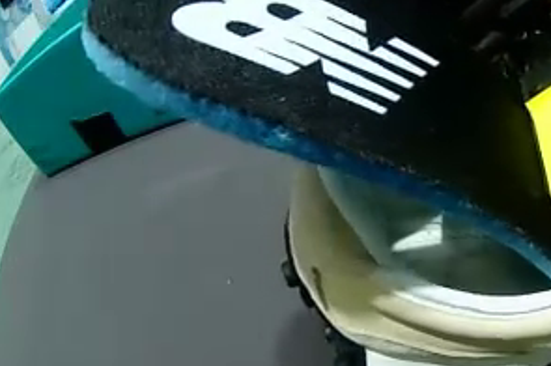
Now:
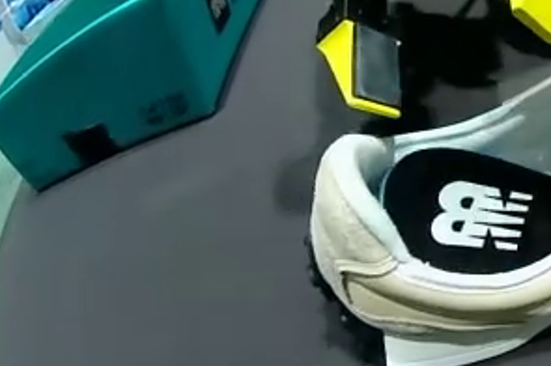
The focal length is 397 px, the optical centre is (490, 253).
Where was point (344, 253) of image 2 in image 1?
moved
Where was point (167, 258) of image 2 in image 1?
[164, 255]
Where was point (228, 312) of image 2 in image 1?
[220, 317]
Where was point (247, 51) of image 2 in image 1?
hidden
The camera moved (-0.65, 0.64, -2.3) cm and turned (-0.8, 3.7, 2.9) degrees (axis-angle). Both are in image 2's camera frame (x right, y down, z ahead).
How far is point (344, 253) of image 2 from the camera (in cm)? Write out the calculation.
Match in image 1: it moved, so can't triangulate
Estimated depth ≈ 12.4 cm
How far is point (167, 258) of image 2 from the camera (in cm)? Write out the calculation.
Match in image 1: (164, 255)
Lens distortion: too large to triangulate
Estimated depth ≈ 21.2 cm
